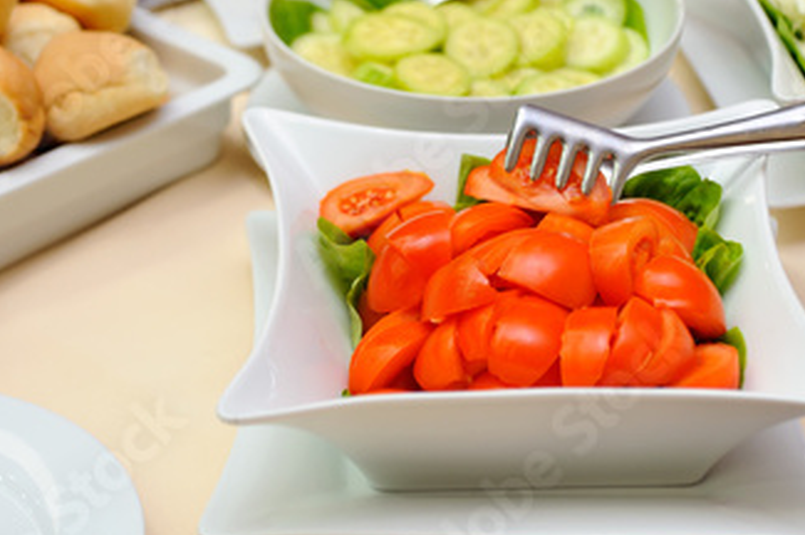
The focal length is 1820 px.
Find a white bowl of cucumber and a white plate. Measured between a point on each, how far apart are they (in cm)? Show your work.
White bowl of cucumber: at (469, 33), depth ≈ 92.3 cm
White plate: at (352, 508), depth ≈ 70.5 cm
Gap in the image plane ≈ 20.3 cm
Depth gap = 92.3 - 70.5 = 21.8 cm
Total distance = √(gap in the image plane² + depth gap²) = √(20.3² + 21.8²) = 29.8 cm
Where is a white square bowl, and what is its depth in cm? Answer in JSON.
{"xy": [526, 414], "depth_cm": 67.6}
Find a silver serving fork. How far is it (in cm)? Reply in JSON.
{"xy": [704, 142], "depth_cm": 78.0}
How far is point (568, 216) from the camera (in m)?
0.758
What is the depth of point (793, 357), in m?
0.700
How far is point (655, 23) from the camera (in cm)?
95.6
